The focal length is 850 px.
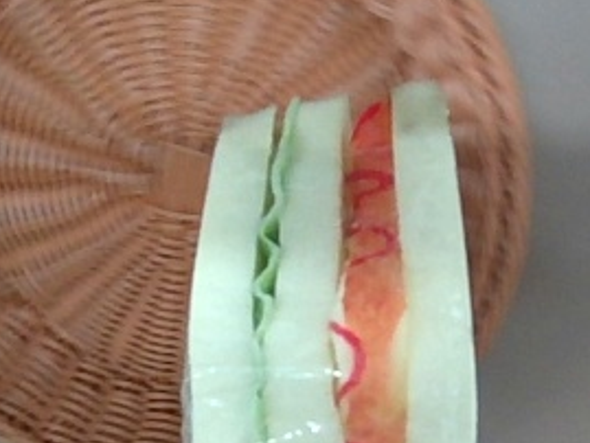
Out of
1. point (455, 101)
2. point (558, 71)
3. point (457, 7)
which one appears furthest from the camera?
point (558, 71)

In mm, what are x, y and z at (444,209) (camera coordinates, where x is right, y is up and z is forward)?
(28, 2, 160)

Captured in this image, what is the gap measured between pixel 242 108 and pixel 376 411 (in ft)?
0.888

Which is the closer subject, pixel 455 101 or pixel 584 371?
pixel 455 101

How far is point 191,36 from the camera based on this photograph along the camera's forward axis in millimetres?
386

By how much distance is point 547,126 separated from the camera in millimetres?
385

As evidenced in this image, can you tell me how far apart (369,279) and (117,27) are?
0.895 feet

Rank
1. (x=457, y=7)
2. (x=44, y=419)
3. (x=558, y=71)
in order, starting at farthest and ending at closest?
(x=44, y=419) > (x=558, y=71) > (x=457, y=7)

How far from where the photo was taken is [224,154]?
0.589ft

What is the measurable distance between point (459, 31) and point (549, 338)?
0.546 ft

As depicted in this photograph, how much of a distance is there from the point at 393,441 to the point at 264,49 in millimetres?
275

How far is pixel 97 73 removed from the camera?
15.64 inches

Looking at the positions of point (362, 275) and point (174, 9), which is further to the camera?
point (174, 9)

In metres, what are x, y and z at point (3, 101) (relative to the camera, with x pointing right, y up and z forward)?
(-0.128, 0.051, 0.406)

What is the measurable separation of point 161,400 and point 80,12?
182 mm

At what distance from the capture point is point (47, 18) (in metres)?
0.394

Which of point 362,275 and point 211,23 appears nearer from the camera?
point 362,275

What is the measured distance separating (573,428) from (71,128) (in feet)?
0.932

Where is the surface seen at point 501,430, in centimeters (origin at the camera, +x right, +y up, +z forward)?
(10.7, -10.8, 42.5)

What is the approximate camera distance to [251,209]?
0.167m

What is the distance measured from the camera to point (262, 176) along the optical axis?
0.567 feet

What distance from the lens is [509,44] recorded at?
380 millimetres

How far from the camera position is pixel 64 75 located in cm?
40.0
